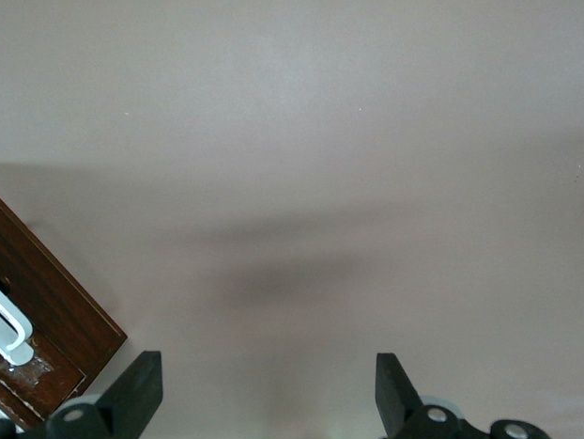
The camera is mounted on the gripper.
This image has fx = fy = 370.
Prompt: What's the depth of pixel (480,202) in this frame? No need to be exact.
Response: 57 cm

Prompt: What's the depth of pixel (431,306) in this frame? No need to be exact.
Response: 61 cm

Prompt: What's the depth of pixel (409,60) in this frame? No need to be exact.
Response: 52 cm

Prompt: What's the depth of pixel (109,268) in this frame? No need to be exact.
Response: 58 cm

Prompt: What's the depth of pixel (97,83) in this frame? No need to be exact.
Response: 52 cm

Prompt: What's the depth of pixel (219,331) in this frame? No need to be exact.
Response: 61 cm

